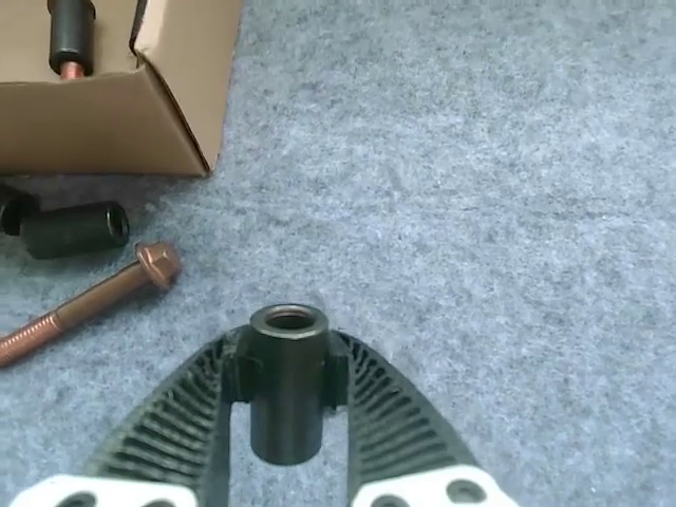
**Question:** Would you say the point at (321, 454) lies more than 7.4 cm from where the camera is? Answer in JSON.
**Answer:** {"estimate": true}

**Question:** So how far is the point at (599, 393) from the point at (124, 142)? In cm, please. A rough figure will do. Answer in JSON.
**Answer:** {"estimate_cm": 19}

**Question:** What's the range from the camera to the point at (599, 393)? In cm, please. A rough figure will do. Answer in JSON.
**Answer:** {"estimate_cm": 16}

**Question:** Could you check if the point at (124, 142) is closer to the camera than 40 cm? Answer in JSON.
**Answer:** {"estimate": true}

